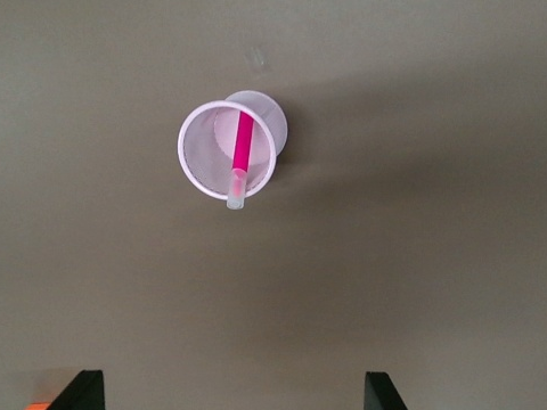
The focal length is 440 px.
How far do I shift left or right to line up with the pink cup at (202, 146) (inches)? 2.1 inches left
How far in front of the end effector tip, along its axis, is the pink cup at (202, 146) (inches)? Approx. 11.4 inches
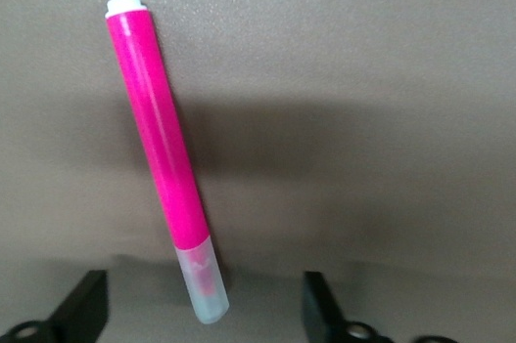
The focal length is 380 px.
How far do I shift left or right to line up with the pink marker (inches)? 0.5 inches left
